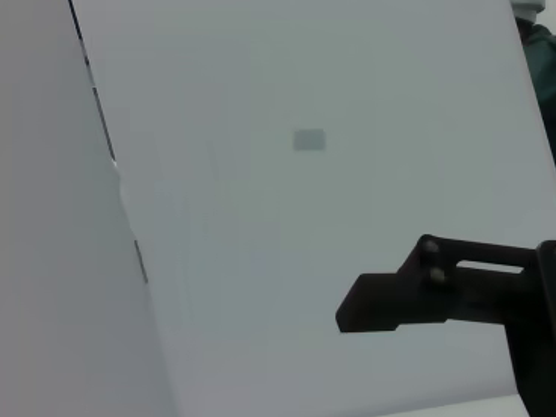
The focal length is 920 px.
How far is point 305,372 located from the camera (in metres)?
0.884

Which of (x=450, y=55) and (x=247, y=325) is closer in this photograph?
(x=450, y=55)

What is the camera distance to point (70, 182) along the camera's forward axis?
32.25 inches

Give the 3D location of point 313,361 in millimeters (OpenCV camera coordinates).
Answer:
(33, 145, 880)

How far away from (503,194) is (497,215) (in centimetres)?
1.9

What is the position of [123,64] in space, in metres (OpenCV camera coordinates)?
(-0.151, -0.141, 0.888)

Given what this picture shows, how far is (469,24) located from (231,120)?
232mm

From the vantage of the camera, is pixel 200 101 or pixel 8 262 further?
pixel 200 101

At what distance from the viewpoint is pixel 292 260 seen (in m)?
0.871

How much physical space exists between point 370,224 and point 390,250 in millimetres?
29

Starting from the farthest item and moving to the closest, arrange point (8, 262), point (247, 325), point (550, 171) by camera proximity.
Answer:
point (247, 325) > point (550, 171) > point (8, 262)

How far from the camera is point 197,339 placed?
35.89 inches

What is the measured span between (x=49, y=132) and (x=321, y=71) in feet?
0.819

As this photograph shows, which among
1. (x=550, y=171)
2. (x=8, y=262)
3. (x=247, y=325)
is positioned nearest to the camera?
(x=8, y=262)

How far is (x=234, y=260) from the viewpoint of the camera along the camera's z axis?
0.888 meters

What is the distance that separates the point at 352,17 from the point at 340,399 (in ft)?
1.164

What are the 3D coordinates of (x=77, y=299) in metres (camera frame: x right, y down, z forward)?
(-0.171, 0.078, 0.787)

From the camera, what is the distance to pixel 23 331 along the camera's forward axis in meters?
0.701

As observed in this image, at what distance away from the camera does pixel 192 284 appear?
0.904 meters

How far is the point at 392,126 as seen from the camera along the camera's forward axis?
82.4 cm

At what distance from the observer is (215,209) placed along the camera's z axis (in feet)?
2.905

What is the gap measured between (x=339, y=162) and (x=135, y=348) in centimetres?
25.8

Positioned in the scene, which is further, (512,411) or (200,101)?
(200,101)
